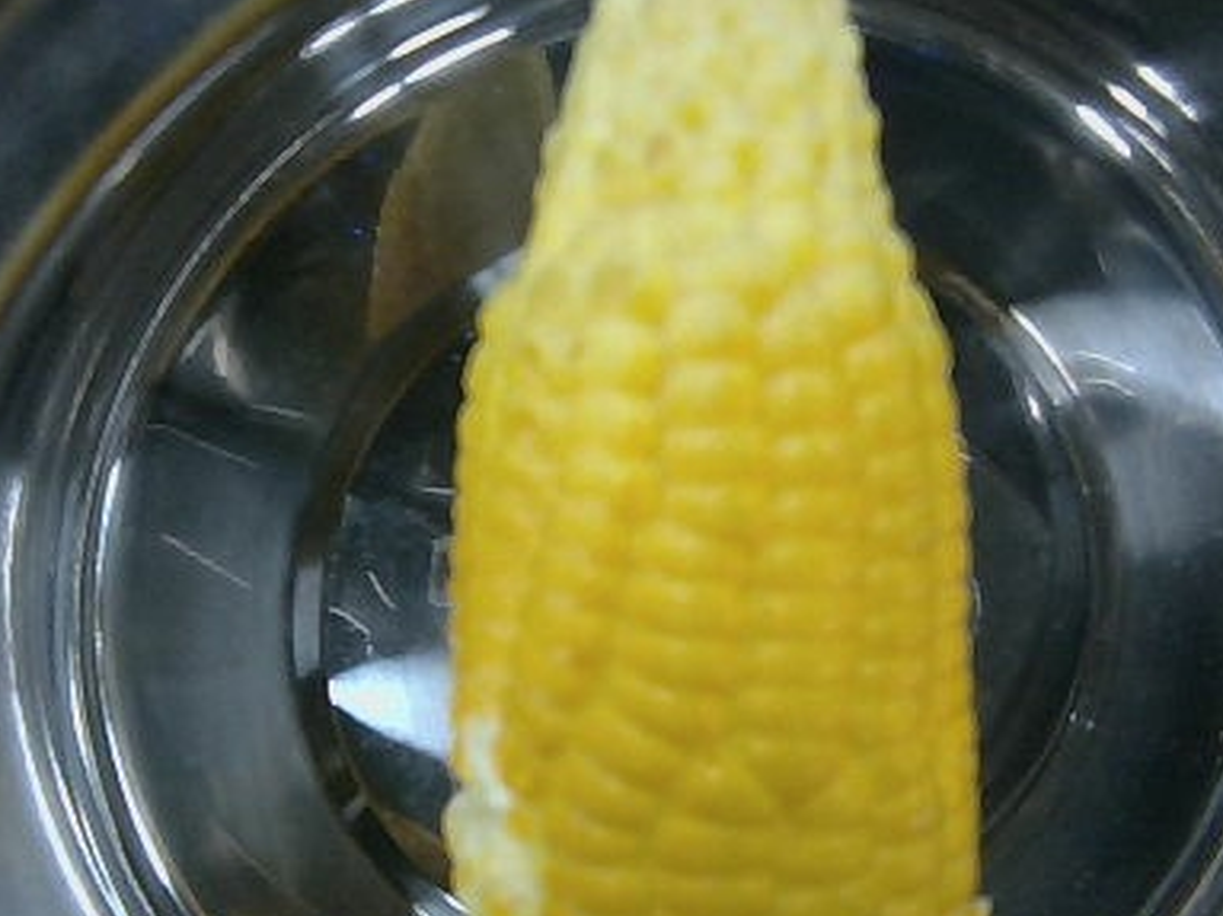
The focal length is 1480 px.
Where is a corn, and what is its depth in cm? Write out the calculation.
Location: (707, 821)
Edge pixels: (456, 555), (967, 540)
Size in the image = sqrt((967 - 456)^2 + (555 - 540)^2) = 511 px
Physical size: about 4.0 cm
Depth = focal length * physical size / size in the image = 1480 * 4.0 / 511 = 11.6 cm
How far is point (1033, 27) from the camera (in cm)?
20.0
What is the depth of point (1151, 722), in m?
0.246
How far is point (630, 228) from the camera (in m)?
0.105
